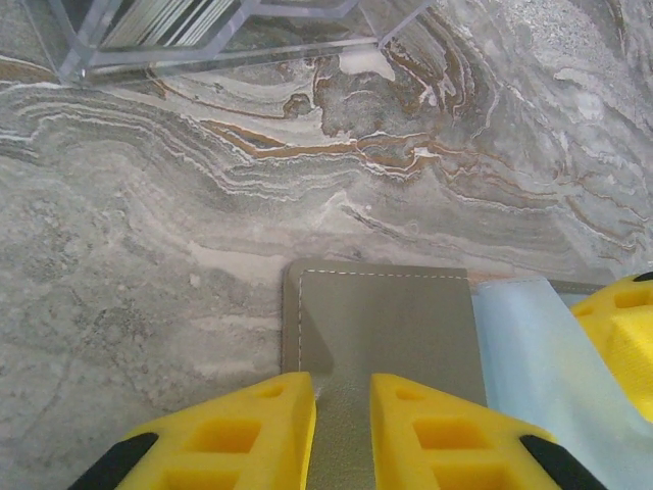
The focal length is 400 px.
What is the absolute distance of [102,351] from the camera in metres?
0.08

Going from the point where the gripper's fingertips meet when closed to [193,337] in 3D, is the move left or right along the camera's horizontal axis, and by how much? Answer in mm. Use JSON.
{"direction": "left", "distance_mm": 32}

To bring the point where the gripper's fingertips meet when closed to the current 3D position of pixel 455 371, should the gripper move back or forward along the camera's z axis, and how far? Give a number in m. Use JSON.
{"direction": "forward", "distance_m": 0.027}

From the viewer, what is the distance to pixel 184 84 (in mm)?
99

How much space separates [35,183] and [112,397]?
1.80 inches

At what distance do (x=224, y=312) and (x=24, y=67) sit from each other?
2.62 inches

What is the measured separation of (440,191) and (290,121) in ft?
0.18

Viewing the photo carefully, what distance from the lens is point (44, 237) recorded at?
7.9cm

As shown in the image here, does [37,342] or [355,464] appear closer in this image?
[37,342]

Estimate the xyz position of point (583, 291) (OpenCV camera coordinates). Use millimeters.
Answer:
(101, 18, 159)

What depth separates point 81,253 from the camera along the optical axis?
0.266 ft

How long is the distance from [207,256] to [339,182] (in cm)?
4.3

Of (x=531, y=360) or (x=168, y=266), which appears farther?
(x=531, y=360)

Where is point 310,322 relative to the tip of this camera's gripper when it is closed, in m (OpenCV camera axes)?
(-0.007, -0.016, 0.008)

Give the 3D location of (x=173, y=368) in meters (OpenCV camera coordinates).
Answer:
(-0.034, 0.026, 0.085)

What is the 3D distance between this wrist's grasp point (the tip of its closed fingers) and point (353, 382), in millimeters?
11

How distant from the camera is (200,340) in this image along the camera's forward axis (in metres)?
0.09

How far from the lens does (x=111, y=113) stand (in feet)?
0.29

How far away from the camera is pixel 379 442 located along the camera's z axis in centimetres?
7.6

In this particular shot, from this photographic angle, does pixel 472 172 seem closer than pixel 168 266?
No

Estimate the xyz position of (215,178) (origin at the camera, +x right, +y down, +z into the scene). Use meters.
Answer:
(-0.028, -0.017, 0.098)

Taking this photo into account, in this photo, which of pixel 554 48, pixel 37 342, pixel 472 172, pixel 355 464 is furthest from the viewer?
pixel 554 48

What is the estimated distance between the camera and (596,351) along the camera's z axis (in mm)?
120

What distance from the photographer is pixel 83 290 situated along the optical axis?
80mm

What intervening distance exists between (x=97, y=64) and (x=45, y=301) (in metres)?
0.05

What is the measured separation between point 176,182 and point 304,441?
6.6cm

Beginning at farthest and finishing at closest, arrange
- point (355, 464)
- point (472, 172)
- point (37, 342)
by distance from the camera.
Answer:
point (472, 172) > point (355, 464) > point (37, 342)
